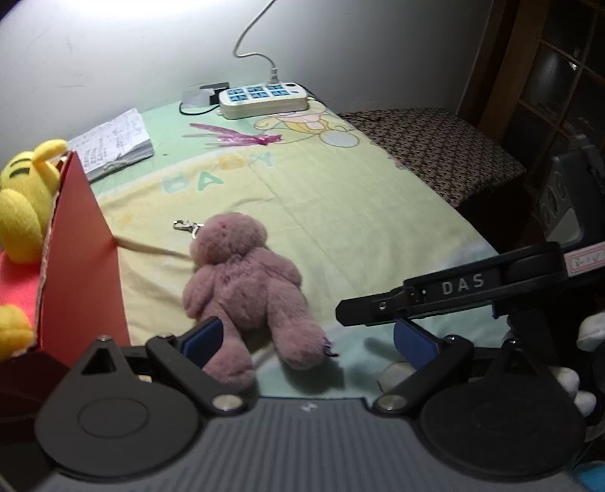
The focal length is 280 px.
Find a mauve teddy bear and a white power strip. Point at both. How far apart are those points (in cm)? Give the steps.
Mauve teddy bear: pixel (246, 291), depth ≈ 19.9 cm
White power strip: pixel (263, 100), depth ≈ 45.5 cm
Difference across the image ≈ 30.5 cm
Depth difference = 45.5 - 19.9 = 25.6 cm
Straight-line distance = √(difference across the image² + depth difference²) = √(30.5² + 25.6²) = 39.8 cm
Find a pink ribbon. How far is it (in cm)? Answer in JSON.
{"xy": [242, 137], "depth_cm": 41.5}
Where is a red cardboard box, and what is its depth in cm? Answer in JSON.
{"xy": [81, 265], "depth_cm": 14.9}
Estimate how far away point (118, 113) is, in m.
0.44
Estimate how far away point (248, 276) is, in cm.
20.7
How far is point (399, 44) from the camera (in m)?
0.68
